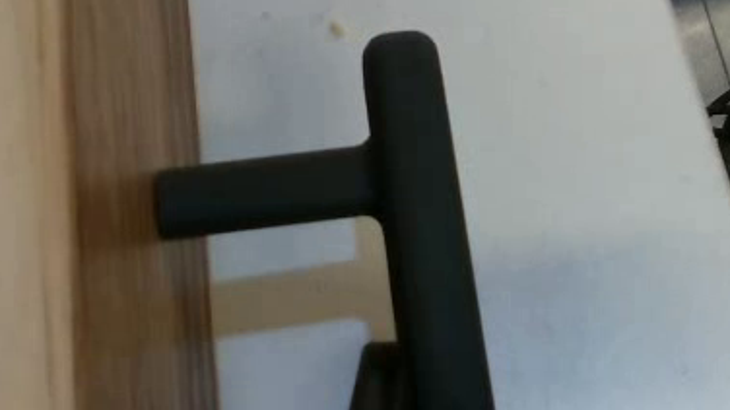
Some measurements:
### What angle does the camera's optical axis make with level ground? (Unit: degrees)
70

